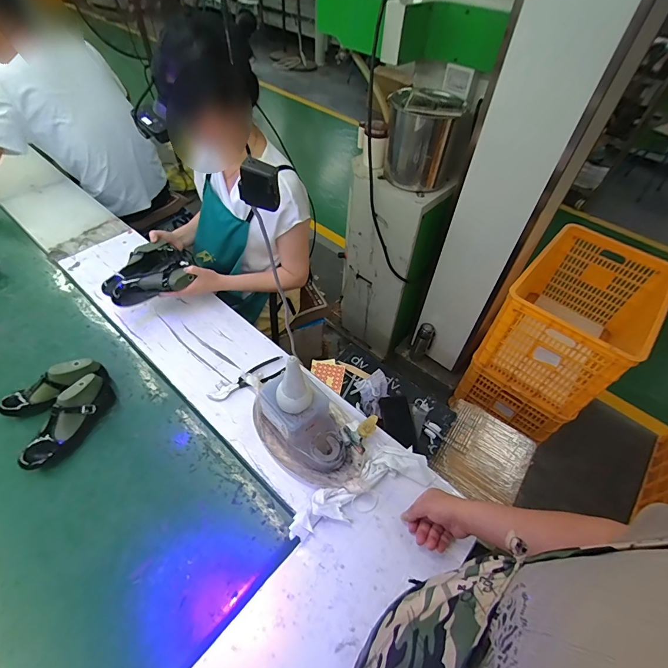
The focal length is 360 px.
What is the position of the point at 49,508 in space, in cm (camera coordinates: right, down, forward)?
(-57.3, 35.3, 72.8)

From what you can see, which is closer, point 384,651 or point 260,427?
point 384,651

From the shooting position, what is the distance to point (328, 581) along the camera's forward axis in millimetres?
615

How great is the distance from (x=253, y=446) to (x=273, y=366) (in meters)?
0.202

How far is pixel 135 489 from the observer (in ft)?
2.444

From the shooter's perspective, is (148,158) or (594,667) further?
(148,158)

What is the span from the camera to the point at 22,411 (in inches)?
32.74

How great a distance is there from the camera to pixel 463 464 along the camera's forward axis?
0.935 metres

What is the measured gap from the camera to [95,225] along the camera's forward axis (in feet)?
4.100

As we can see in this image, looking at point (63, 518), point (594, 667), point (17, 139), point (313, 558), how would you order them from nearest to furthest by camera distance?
point (594, 667) < point (313, 558) < point (63, 518) < point (17, 139)

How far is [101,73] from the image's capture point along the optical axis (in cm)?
145.9

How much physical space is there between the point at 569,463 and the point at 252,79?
1.827 m

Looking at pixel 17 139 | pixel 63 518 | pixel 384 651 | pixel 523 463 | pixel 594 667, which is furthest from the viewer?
pixel 17 139

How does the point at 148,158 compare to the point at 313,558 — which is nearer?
the point at 313,558

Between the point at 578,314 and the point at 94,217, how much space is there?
1.955m

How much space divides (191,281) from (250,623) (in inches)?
29.88

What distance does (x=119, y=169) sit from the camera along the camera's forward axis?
59.67 inches

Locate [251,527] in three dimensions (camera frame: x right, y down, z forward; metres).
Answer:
(-0.164, 0.389, 0.715)

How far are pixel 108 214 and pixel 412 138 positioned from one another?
3.526ft

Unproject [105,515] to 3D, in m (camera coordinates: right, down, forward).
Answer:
(-0.454, 0.362, 0.715)

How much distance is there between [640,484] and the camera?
150.0 cm

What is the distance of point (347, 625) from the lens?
1.891 feet

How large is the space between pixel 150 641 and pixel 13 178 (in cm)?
169.5
